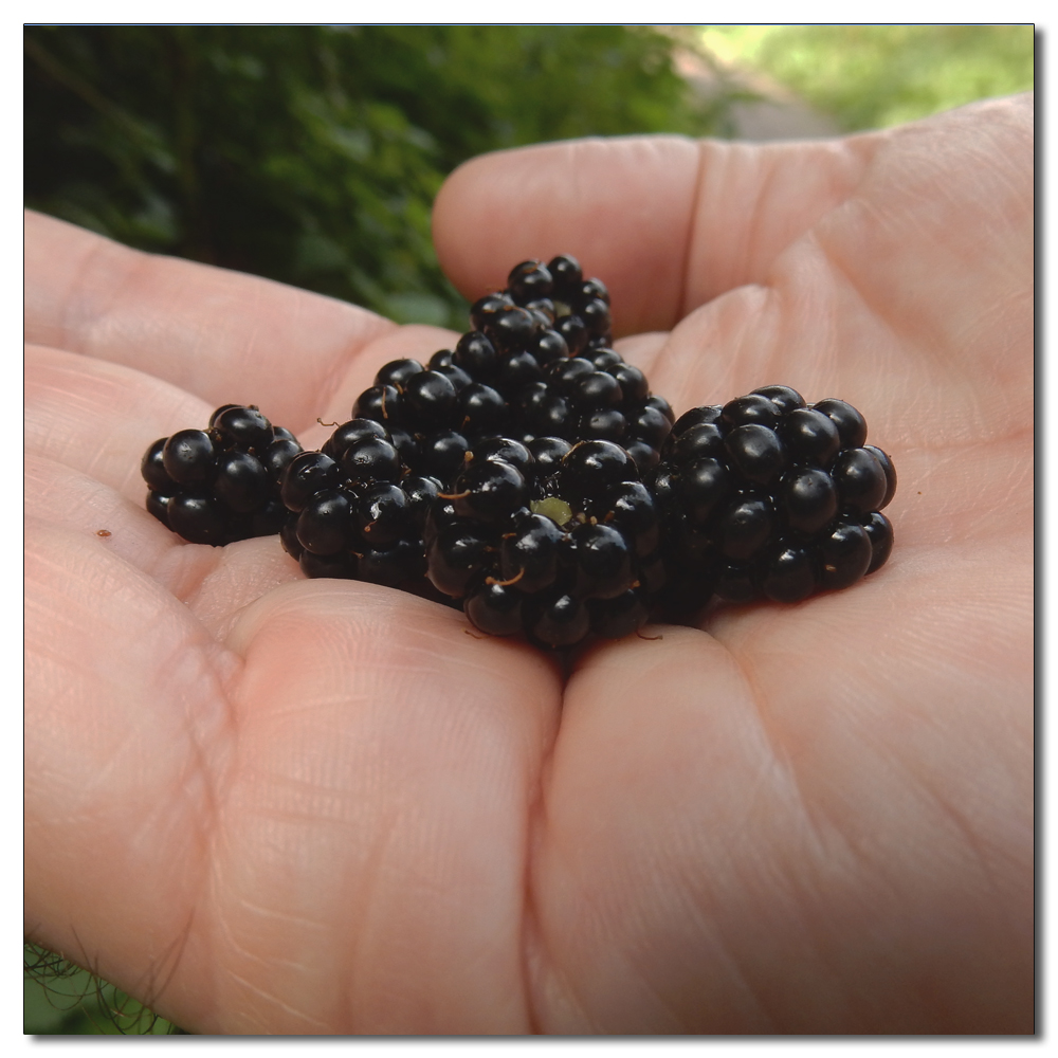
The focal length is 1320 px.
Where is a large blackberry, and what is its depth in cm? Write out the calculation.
Position in the image: (770, 500)
Edge pixels: (662, 524), (893, 469)
Span in pixels = sqrt((893 - 662)^2 + (524 - 469)^2) = 237 px
Physical span: about 2.0 cm
Depth = focal length * physical span / span in pixels = 1320 * 2.0 / 237 = 11.1 cm
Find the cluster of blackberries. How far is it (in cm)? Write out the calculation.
Position in the image: (545, 478)
Edge pixels: (143, 462), (889, 494)
Span in pixels = sqrt((889 - 143)^2 + (494 - 462)^2) = 747 px
Physical span: about 6.7 cm
Depth = focal length * physical span / span in pixels = 1320 * 6.7 / 747 = 11.8 cm
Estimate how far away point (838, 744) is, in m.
0.097
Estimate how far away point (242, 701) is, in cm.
10.4
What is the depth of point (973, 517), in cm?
11.8
